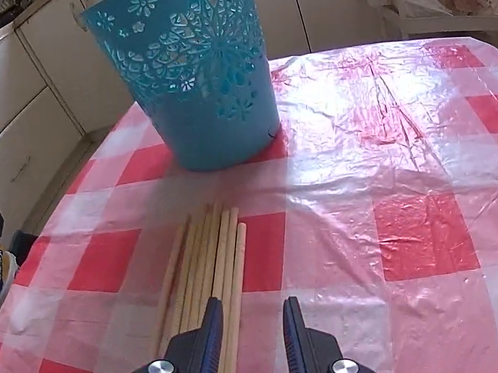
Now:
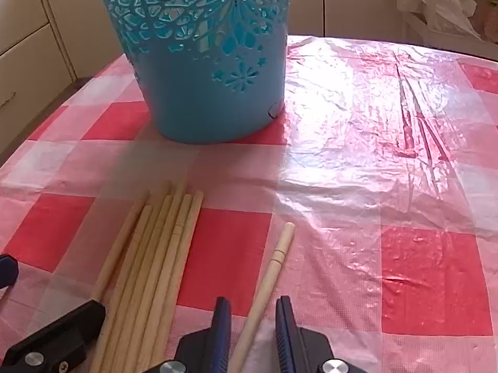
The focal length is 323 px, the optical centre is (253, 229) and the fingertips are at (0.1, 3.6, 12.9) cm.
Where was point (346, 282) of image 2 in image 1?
[351, 250]
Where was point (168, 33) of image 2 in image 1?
[175, 88]
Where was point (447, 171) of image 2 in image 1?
[423, 147]
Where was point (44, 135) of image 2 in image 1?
[81, 188]
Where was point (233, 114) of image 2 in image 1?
[240, 140]
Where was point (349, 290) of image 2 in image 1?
[354, 255]
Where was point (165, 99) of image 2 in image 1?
[183, 140]
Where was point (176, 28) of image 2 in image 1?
[180, 83]
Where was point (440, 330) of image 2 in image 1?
[433, 271]
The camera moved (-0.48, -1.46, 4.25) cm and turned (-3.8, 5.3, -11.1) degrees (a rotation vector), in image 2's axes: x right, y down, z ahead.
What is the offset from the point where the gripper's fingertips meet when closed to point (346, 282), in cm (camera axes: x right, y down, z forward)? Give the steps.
In image 1: (351, 250)
Lens distortion: small
Without the rotation = (351, 250) rotated by (3.8, -5.3, 11.1) degrees = (315, 244)
Parallax in y = 244 - 282 = -38 px
Pixels from centre = 244 - 229 = 15 px
Depth = (focal length * move down - pixels from centre * move ahead) / parallax = (323 * (-1.46) - 15 * 4.25) / (-38) = (-471.58 - 63.75) / (-38) = -535.33 / (-38) = 14.1 cm
Right of the camera ≈ 4.2 cm
Down from the camera ≈ 2.4 cm
Offset = (right, down, depth) - fingertips = (4.2, 2.4, 14.1) - (0.1, 3.6, 12.9) = (4.1, -1.2, 1.2) cm
Would closing now pinch that exact spot? maybe
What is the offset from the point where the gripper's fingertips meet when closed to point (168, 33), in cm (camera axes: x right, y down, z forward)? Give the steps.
In image 1: (175, 88)
Lens distortion: too large to triangulate
Depth by eye ≈ 14.1 cm
Right of the camera ≈ -4.4 cm
Down from the camera ≈ -10.1 cm
Offset = (right, down, depth) - fingertips = (-4.4, -10.1, 14.1) - (0.1, 3.6, 12.9) = (-4.5, -13.7, 1.2) cm
Would closing now pinch that exact spot? no
